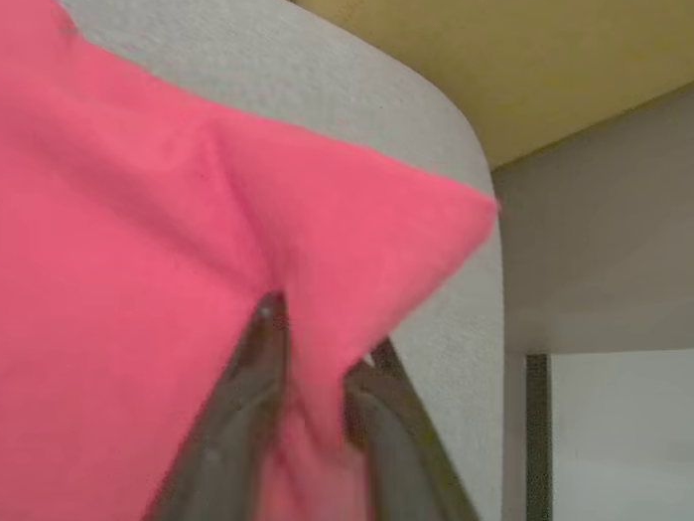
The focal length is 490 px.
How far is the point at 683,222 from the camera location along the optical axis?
425mm

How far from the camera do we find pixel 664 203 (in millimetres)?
439

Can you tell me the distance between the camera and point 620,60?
0.376 metres

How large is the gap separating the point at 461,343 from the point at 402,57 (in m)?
0.236

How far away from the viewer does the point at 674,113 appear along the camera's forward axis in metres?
0.442

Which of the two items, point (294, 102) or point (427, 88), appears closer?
point (294, 102)

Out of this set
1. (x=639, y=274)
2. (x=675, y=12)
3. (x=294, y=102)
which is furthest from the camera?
(x=639, y=274)

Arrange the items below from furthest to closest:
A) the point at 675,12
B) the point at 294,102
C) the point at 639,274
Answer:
the point at 639,274
the point at 675,12
the point at 294,102

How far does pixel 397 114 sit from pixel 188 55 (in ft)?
0.508

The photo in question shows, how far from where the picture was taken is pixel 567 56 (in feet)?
1.235

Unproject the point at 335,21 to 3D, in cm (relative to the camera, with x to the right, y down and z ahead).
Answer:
(-1.1, -20.2, 41.5)

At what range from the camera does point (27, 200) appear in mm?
166

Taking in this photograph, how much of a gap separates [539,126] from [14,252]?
1.423 feet

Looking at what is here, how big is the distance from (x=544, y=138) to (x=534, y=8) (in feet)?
0.521

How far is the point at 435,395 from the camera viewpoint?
0.288 meters

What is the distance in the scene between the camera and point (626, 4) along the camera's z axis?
0.330 meters

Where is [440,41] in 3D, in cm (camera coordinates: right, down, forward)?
(7.1, -16.7, 38.2)

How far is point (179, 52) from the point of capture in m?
0.253

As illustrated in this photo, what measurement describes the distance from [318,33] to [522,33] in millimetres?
148

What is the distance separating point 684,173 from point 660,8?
0.156m

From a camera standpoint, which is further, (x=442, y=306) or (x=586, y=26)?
(x=586, y=26)

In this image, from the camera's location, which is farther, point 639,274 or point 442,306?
point 639,274

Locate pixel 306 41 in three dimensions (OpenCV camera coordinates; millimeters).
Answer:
(-27, -145, 324)
